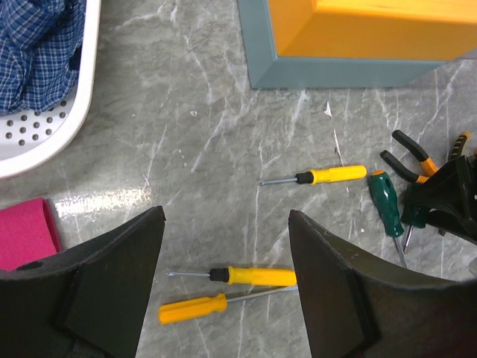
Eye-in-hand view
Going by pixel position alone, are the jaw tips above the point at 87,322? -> yes
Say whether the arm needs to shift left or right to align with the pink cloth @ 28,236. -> left
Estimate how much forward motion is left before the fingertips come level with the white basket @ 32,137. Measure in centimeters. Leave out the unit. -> 12.2
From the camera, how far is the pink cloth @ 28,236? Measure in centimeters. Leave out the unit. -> 24.7
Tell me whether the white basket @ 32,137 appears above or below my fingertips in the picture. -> above
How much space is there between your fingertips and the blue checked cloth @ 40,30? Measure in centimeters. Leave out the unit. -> 23.5
